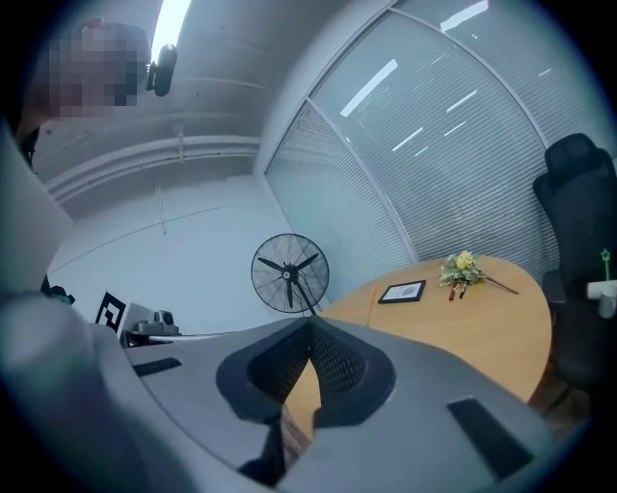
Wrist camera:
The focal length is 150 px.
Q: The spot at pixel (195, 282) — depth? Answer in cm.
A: Approx. 121.2 centimetres.
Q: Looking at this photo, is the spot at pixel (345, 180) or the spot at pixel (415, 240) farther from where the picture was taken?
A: The spot at pixel (345, 180).
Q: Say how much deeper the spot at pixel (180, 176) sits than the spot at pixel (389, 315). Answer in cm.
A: Approx. 90.2 centimetres.
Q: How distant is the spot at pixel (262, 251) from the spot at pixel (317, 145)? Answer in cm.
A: Approx. 110.5 centimetres.
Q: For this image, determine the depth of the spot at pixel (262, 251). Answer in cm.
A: Approx. 137.4 centimetres.
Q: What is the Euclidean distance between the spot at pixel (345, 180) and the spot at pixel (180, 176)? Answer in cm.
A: Approx. 202.0 centimetres.
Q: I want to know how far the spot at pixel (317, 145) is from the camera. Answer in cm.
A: Approx. 113.8 centimetres.
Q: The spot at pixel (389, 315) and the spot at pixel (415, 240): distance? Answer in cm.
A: Approx. 60.4 centimetres.
